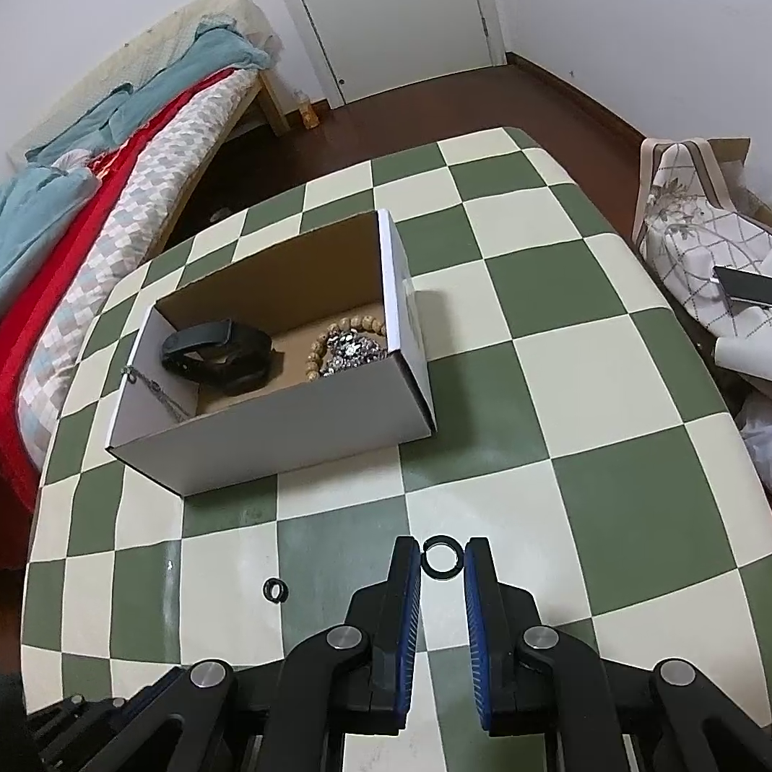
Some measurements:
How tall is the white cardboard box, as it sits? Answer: It stands 7.3 cm high.
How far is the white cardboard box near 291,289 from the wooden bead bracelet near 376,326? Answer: Best guess: 6.6 cm.
